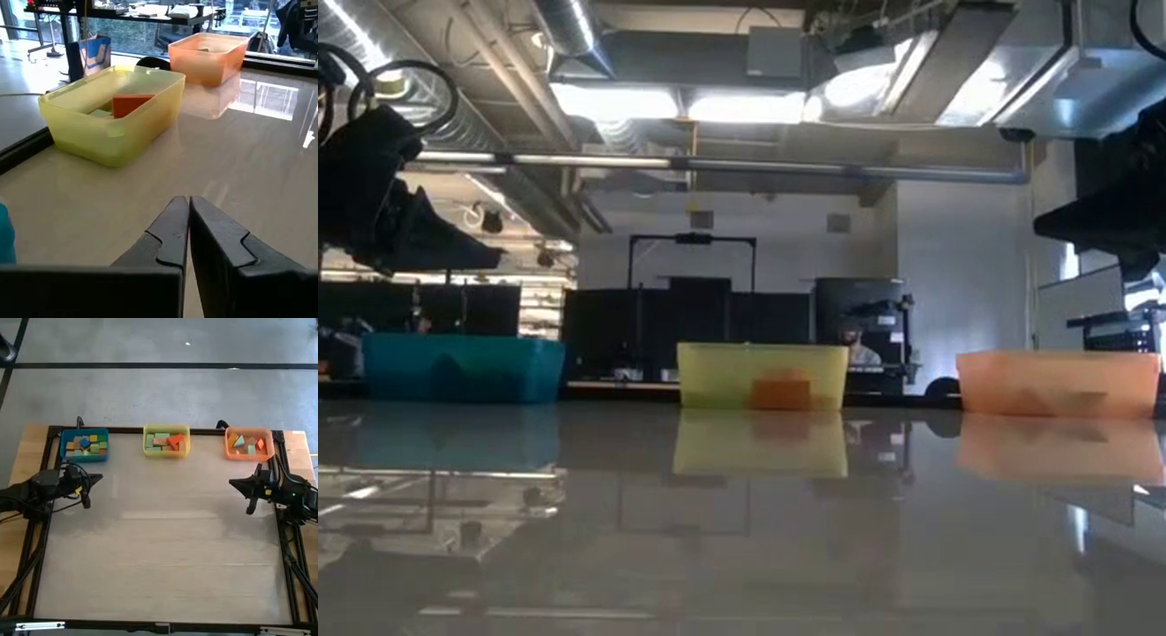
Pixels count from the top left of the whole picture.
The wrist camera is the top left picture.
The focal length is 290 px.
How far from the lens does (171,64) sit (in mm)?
603

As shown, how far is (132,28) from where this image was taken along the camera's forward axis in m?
3.267

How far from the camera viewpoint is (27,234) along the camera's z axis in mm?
254

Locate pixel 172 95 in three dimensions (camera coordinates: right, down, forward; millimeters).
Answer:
(19, -88, 402)

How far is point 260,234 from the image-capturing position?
0.260m

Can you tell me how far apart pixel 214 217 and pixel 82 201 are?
0.758 ft

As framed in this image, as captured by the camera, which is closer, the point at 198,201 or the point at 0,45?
the point at 198,201

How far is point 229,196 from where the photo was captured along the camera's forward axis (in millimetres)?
303

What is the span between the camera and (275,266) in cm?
5.7

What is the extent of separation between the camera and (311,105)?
50.7 centimetres

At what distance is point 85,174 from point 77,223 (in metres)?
0.078

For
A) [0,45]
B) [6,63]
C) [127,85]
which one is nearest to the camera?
[127,85]

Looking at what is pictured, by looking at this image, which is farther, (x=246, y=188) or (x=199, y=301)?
(x=246, y=188)

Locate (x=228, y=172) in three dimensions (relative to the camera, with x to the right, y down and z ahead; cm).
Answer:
(8.1, 1.6, 33.8)

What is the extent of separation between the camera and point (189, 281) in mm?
219

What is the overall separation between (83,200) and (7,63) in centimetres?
405.3

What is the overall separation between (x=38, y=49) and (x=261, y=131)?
4146 mm
